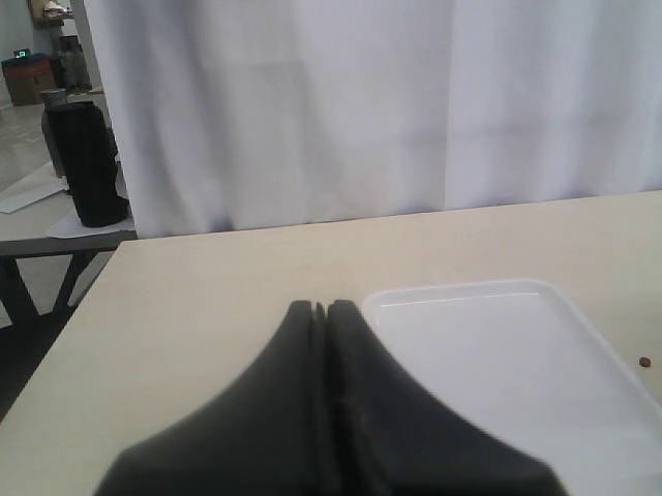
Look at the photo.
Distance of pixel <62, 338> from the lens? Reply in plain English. Seen from the camera, pixel <62, 338> lies at a depth of 535mm.
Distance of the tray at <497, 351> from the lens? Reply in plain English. Seen from the camera, the tray at <497, 351> lies at a depth of 454mm.
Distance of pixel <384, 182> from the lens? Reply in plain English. Seen from the camera, pixel <384, 182> lies at a depth of 723mm.
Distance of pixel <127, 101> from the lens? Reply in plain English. Seen from the camera, pixel <127, 101> lies at a depth of 649mm.
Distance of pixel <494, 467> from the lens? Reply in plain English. Seen from the camera, pixel <494, 467> lies at a depth of 55mm.
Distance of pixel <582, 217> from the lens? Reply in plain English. Seen from the camera, pixel <582, 217> lies at a depth of 688mm.
